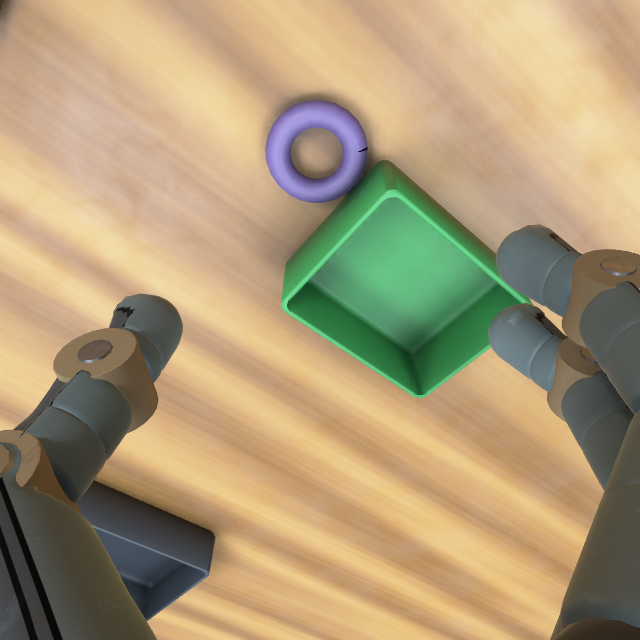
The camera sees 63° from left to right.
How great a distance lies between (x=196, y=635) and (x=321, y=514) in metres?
0.250

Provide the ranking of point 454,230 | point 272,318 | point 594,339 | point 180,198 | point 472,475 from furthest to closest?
point 472,475, point 272,318, point 180,198, point 454,230, point 594,339

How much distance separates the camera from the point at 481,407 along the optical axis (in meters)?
0.348

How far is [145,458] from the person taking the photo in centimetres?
37.9

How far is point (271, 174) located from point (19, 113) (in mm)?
117

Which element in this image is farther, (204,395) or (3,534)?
(204,395)

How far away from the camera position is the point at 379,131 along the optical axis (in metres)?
0.242

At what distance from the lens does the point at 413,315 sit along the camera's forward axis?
0.985 feet

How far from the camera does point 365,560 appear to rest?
45.9 cm

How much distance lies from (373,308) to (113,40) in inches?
7.06

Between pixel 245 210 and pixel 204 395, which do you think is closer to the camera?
pixel 245 210

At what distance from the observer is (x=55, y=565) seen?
63mm

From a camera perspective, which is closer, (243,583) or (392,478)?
(392,478)

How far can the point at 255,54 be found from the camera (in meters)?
0.223

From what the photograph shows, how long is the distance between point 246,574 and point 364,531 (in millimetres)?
124

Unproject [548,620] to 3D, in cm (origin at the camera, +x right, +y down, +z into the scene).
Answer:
(22.9, 30.1, 52.4)

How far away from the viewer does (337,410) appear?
0.350m

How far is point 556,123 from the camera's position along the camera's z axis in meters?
0.240

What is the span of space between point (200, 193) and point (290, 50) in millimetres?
79

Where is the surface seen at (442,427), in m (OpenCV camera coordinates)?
(0.084, 0.074, 0.359)

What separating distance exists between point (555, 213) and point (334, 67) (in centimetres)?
13.3

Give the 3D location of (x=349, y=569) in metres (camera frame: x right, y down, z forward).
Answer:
(0.026, 0.223, 0.468)

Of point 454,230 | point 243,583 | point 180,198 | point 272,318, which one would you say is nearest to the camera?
point 454,230
